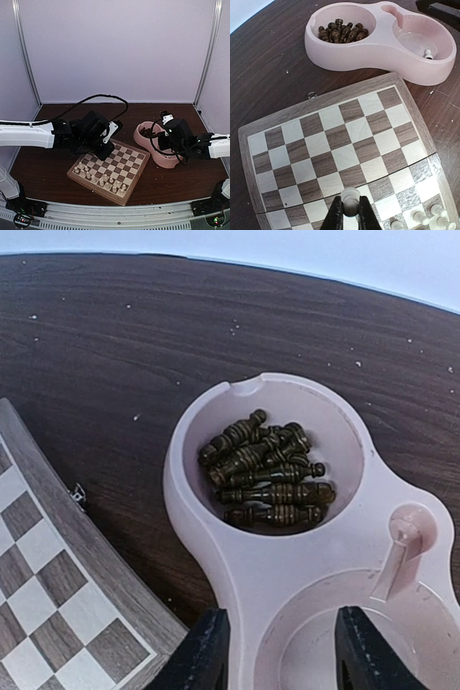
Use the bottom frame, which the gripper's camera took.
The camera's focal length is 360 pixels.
left or right of the jaws: the pink double bowl seen at [362, 536]
(A) left (B) right
=> B
remaining end effector advance to the pink double bowl seen at [362, 536]?
(A) 17.8 centimeters (B) 3.0 centimeters (C) 9.9 centimeters (D) 5.5 centimeters
=> C
